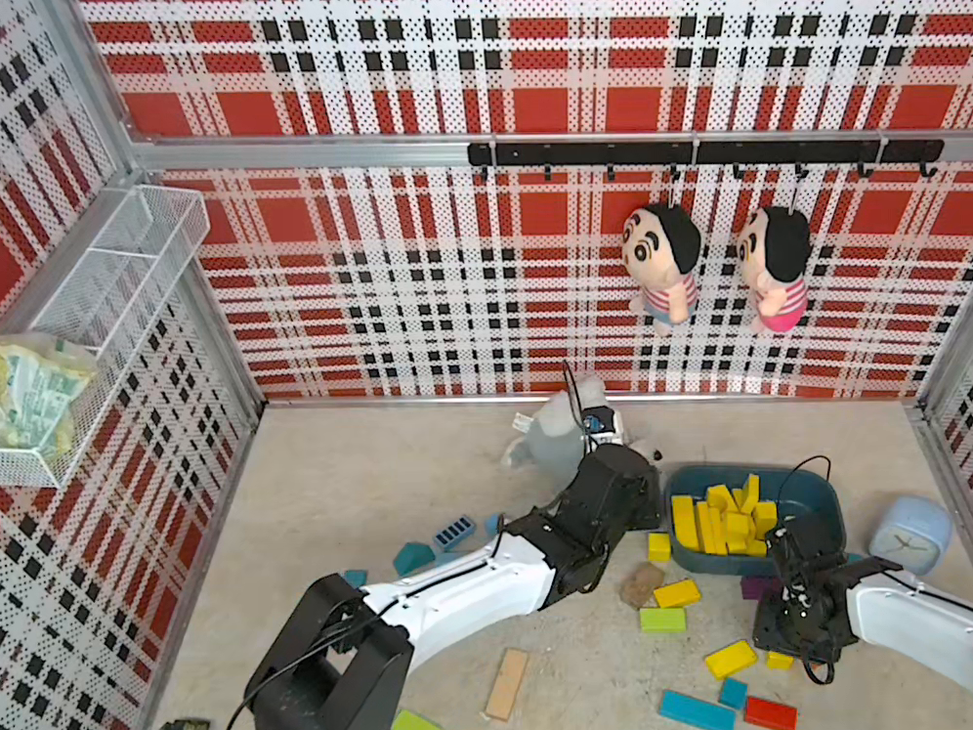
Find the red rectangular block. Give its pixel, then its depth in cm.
(780, 719), 88.6 cm
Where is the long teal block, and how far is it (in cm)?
(686, 709), 89.2 cm
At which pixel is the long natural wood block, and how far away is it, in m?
(501, 705), 0.892 m
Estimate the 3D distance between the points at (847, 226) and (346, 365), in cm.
82.4
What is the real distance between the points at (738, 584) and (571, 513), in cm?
40.8
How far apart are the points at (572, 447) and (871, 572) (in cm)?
49.7
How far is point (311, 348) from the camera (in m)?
1.200
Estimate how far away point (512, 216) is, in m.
1.013
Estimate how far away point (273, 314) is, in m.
1.135
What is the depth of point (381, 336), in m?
1.185
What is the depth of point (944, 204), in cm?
99.8
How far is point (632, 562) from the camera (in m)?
1.037
